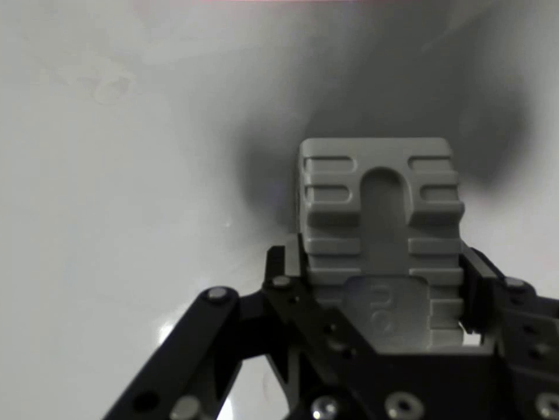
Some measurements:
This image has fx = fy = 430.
What is the distance between the camera and the grey ribbed whiteboard eraser @ [330, 247]? Answer: Around 0.140 m
Please give distance of the spot at [548, 89] from the grey ribbed whiteboard eraser @ [330, 247]. Answer: Around 0.121 m
Give an estimate of the distance between the spot at [209, 102] and the spot at [503, 78]. Answer: Around 0.123 m
Please tell me the depth of the spot at [503, 78] as seen from the camera. Answer: Around 0.174 m
Judge whether the spot at [147, 276] lies more than 0.4 m away from the camera. Answer: Nope
What is the direct line distance between the spot at [185, 225] and the spot at [507, 35]? Answer: Around 0.157 m
Can you tell how much farther the camera is from the spot at [507, 35] than from the spot at [396, 172]? Answer: Around 0.027 m
